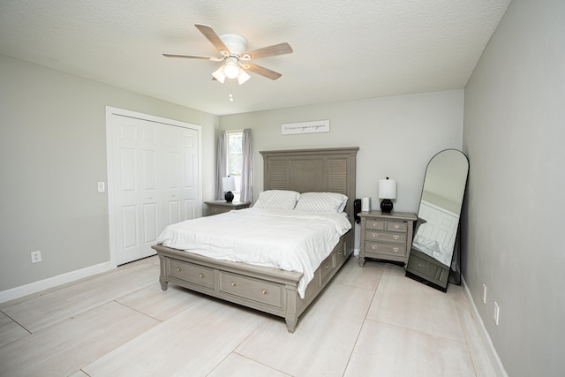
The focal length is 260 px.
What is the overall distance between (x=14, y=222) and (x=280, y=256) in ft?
9.42

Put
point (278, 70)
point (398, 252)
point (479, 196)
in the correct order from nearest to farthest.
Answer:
1. point (479, 196)
2. point (278, 70)
3. point (398, 252)

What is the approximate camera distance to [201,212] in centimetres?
510

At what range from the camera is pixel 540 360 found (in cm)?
117

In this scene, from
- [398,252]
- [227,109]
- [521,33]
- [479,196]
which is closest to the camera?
[521,33]

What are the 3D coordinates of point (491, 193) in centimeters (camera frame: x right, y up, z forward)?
(167, -4, 205)

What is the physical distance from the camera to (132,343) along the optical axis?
201 cm

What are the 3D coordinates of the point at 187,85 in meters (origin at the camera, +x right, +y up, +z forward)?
(-1.29, 1.40, 3.48)

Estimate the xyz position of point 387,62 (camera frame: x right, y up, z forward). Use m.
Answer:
(1.11, 1.33, 2.69)

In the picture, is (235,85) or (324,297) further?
(235,85)

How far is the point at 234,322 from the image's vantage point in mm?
2295

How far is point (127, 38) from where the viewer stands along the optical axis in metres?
2.27

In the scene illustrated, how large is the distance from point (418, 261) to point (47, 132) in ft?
15.4

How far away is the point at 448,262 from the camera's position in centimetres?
297

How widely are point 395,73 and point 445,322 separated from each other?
8.66 ft

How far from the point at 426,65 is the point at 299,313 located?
285 centimetres

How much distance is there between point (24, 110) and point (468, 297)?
5.09 m

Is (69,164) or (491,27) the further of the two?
(69,164)

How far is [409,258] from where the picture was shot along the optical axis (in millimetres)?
3387

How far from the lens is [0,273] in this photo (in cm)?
262

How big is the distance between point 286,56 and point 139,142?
269 cm

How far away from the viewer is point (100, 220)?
3473 millimetres

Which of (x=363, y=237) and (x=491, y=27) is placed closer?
(x=491, y=27)
